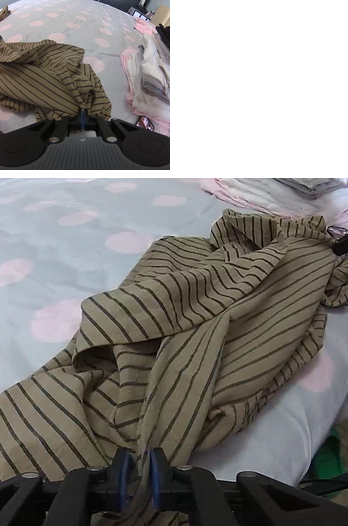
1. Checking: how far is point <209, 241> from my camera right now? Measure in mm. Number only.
405
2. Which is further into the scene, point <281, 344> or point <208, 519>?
point <281, 344>
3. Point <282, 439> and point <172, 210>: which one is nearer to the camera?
point <282, 439>
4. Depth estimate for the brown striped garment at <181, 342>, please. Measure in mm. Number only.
224
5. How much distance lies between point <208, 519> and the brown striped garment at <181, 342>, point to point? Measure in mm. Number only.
168
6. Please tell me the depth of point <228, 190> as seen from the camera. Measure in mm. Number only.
544
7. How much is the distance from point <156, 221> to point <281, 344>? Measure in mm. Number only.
334
